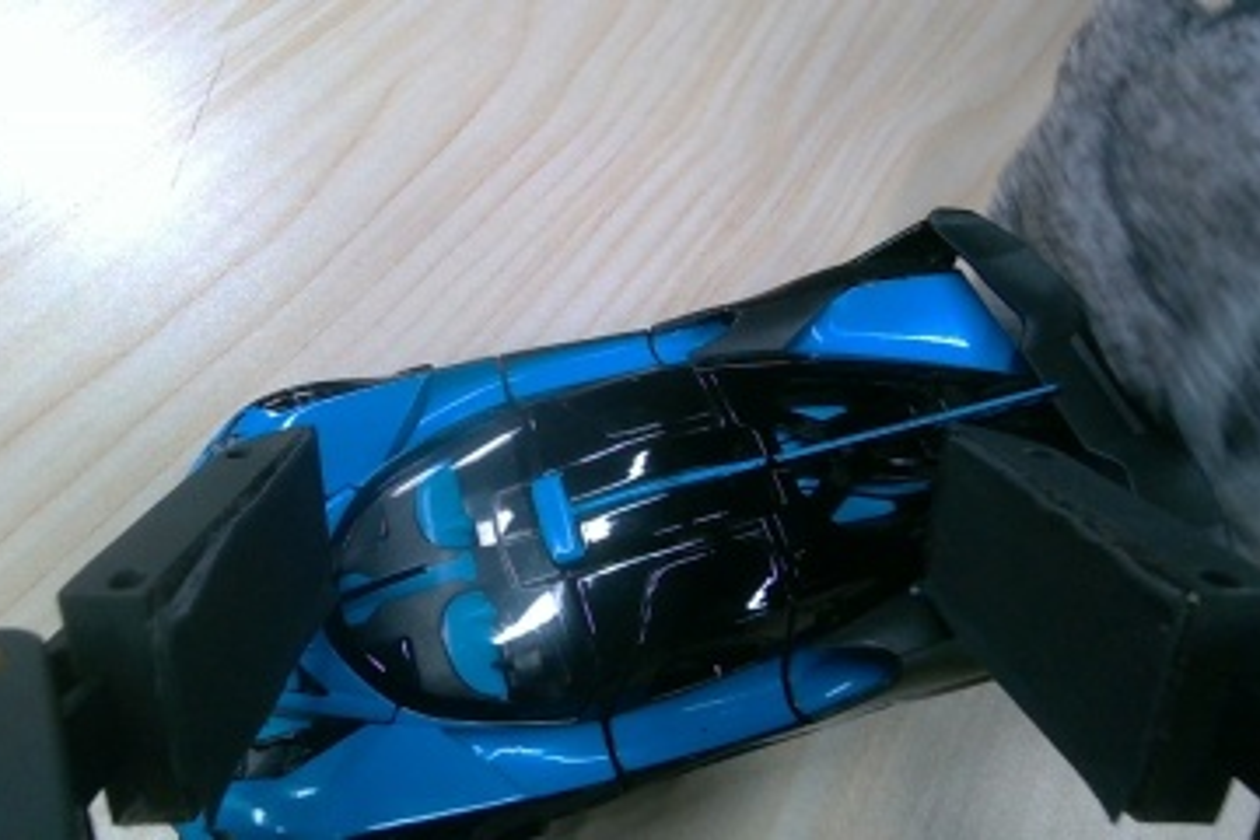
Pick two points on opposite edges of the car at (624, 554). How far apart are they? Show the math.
True span ≈ 6.2 cm
Edges: (567, 343), (682, 768)
Apparent span = √((682 - 567)² + (768 - 343)²) = 440 px
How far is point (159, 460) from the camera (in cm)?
13.3
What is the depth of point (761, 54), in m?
0.190
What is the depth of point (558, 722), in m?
0.094
